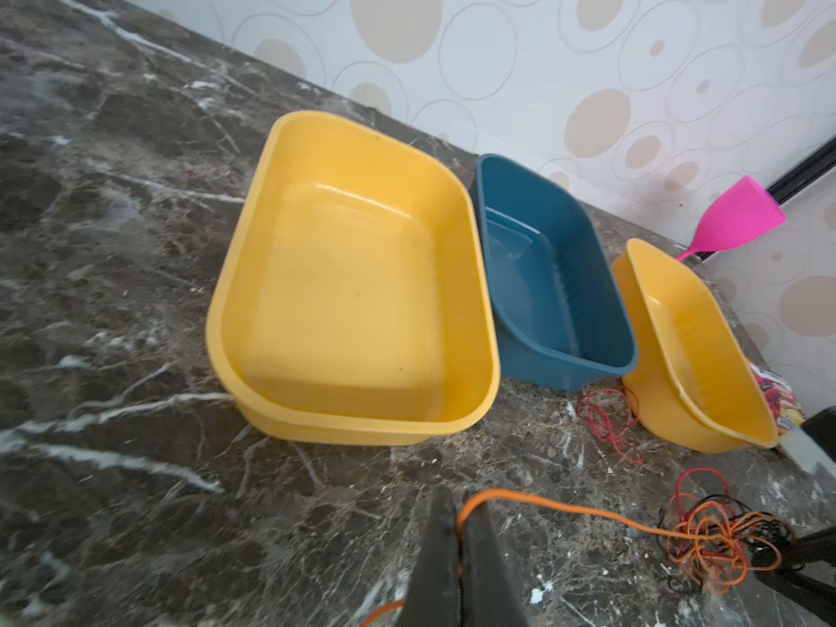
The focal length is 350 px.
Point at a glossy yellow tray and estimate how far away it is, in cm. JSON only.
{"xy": [352, 340], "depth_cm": 26.2}
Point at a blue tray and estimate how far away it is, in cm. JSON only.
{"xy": [564, 329], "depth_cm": 39.0}
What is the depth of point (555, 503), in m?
0.270
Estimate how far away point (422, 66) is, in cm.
46.0
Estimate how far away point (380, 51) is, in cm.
44.1
